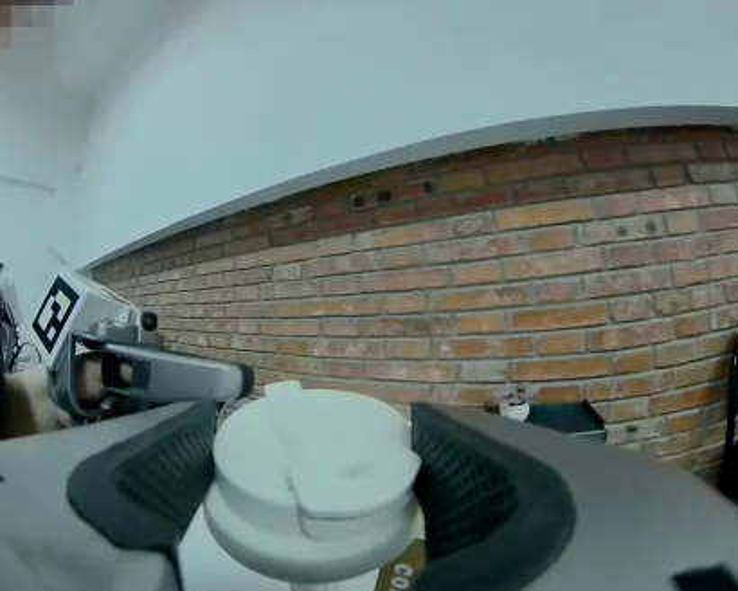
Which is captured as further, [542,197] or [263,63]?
[263,63]

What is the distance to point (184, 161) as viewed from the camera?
796mm

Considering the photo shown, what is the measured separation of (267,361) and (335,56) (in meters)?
0.95

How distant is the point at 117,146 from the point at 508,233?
200.8 cm

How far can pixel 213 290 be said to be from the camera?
940 mm

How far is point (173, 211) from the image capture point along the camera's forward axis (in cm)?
82.1

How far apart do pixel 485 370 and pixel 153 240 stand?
1.38 metres

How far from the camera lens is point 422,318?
2.252 feet

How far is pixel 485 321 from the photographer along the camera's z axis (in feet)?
2.09

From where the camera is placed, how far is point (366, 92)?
55.7 cm

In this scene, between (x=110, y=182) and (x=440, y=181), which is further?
(x=110, y=182)

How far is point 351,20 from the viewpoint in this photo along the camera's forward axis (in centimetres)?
55.0

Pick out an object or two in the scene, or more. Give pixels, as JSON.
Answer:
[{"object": "white lid", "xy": [312, 478]}]

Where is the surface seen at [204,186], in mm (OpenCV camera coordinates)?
(-547, -364, 756)

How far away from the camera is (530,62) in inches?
17.10

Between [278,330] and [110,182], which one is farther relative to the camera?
[110,182]

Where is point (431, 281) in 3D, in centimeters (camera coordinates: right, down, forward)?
(15.4, -3.2, 67.6)

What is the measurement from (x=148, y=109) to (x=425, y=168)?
144.6cm
